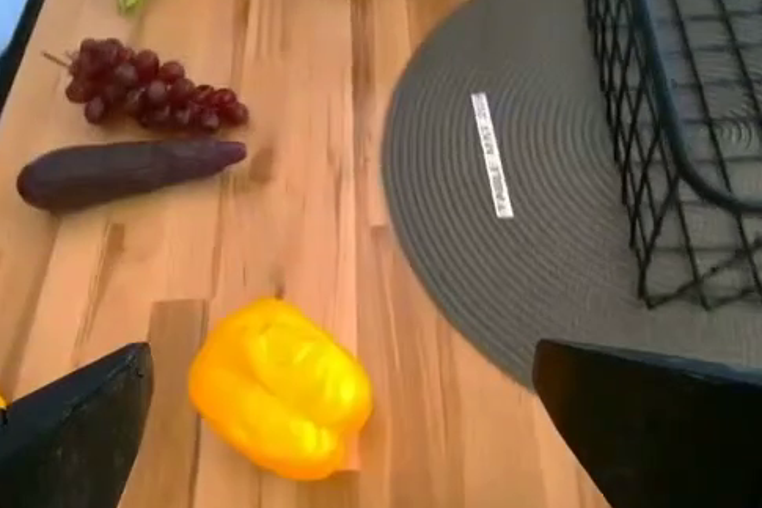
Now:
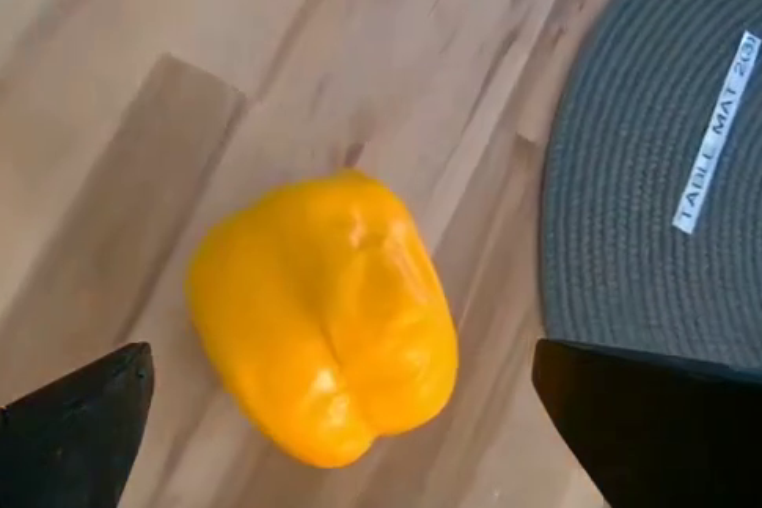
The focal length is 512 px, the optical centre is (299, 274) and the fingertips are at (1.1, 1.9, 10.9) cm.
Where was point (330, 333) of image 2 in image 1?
[264, 382]
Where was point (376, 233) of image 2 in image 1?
[268, 323]
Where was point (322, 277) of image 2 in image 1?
[247, 357]
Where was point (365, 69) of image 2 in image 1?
[264, 247]
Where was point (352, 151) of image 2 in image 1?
[279, 294]
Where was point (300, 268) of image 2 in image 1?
[235, 359]
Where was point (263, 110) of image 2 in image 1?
[218, 301]
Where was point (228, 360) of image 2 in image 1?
[223, 427]
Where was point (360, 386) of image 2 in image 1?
[298, 404]
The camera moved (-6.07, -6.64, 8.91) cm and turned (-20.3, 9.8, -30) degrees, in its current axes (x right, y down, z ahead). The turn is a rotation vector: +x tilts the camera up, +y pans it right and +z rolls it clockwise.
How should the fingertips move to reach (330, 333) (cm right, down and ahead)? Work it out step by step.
Same point in image 1: (264, 382)
Lens distortion: small
Without the rotation = (264, 382) rotated by (20.3, -9.8, 30) degrees = (174, 150)
Parallax in y = 150 - 333 = -183 px
Pixels from centre = 150 - 274 = -124 px
Depth = (focal length * move down - pixels from centre * move ahead) / parallax = (512 * (-6.64) - (-124) * 8.91) / (-183) = (-3399.68 - (-1104.84)) / (-183) = -2294.84 / (-183) = 12.5 cm
Right of the camera = (x - centre x) * depth / focal length = (330 - 299) * 12.5 / 512 = 0.8 cm
Down from the camera = (y - centre y) * depth / focal length = (333 - 274) * 12.5 / 512 = 1.4 cm
From the fingertips = (right, down, depth) - fingertips = (0.8, 1.4, 12.5) - (1.1, 1.9, 10.9) = (-0.3, -0.5, 1.6) cm
Between the fingers? no
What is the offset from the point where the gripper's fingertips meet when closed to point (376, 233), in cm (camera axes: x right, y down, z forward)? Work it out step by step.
Same point in image 1: (268, 323)
Lens distortion: small
Without the rotation = (268, 323) rotated by (20.3, -9.8, 30) degrees = (206, 98)
Parallax in x = 206 - 376 = -170 px
Pixels from centre = 206 - 299 = -93 px
Depth = (focal length * move right - pixels from centre * move ahead) / parallax = (512 * (-6.07) - (-93) * 8.91) / (-170) = (-3107.84 - (-828.63)) / (-170) = -2279.21 / (-170) = 13.4 cm
Right of the camera = (x - centre x) * depth / focal length = (376 - 299) * 13.4 / 512 = 2.0 cm
Down from the camera = (y - centre y) * depth / focal length = (233 - 274) * 13.4 / 512 = -1.1 cm
From the fingertips = (right, down, depth) - fingertips = (2.0, -1.1, 13.4) - (1.1, 1.9, 10.9) = (0.9, -3.0, 2.5) cm
Between the fingers? no
